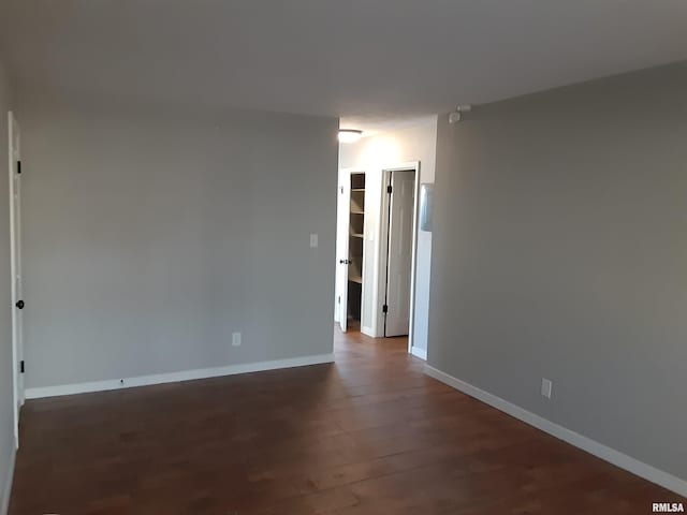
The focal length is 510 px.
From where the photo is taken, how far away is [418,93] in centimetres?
369

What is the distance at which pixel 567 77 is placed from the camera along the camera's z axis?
320 centimetres

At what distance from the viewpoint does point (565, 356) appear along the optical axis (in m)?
3.48

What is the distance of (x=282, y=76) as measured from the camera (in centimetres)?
329

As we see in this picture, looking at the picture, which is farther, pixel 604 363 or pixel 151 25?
pixel 604 363

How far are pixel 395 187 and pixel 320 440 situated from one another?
3297mm

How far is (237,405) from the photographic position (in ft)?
13.1

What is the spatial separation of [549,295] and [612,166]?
96cm

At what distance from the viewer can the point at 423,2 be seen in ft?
6.73

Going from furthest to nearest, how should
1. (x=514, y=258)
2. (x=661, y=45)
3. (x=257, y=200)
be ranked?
(x=257, y=200) > (x=514, y=258) > (x=661, y=45)

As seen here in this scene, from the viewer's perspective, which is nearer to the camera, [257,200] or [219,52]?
[219,52]

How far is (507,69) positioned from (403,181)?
2.93m

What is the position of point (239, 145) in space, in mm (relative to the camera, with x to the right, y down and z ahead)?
(-903, -977, 4484)

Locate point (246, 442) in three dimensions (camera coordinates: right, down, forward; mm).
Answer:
(-632, 1205, 3350)

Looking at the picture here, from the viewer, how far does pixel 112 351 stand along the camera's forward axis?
417 centimetres

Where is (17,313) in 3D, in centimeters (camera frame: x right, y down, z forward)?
(-226, 39, 356)

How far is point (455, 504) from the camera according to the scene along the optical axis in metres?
2.71

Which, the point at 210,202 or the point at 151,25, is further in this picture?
the point at 210,202

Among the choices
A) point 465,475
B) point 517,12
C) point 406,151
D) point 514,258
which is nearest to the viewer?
point 517,12

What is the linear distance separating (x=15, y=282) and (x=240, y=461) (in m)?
1.87

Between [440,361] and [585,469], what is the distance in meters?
1.69

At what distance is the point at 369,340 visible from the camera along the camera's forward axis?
602 cm

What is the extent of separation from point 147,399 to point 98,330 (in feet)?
2.23
